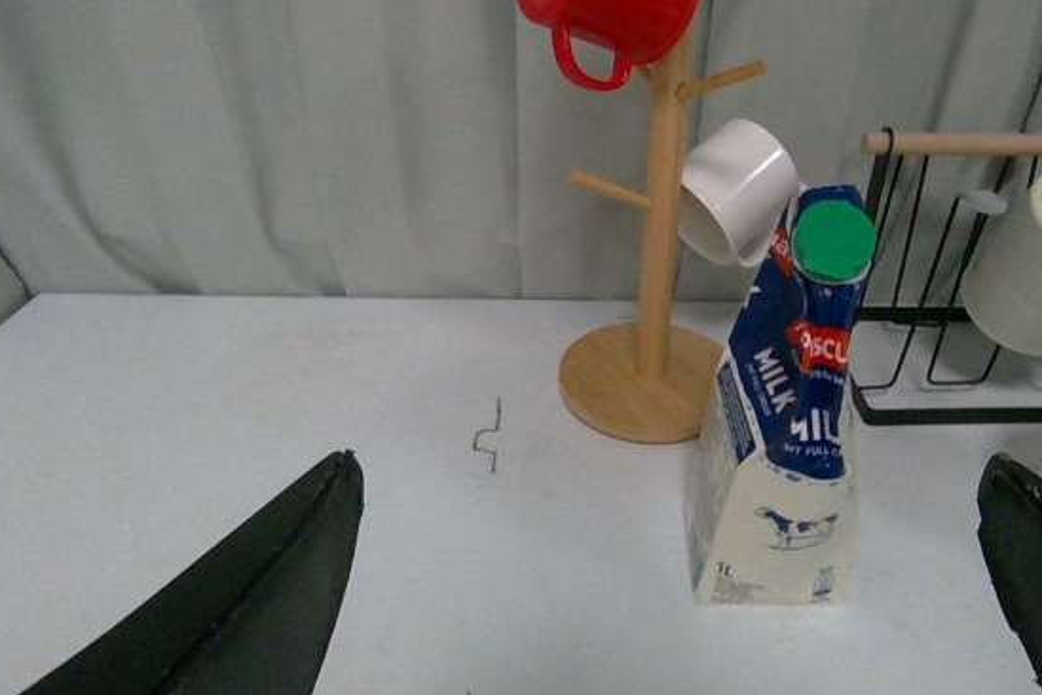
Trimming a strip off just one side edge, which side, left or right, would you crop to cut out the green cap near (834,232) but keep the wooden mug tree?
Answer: right
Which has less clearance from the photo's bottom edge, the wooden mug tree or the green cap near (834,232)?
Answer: the wooden mug tree
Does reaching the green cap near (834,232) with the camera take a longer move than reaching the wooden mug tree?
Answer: no
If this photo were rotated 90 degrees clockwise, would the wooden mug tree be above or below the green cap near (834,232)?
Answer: above
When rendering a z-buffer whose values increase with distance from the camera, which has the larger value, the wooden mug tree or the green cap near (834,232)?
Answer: the wooden mug tree
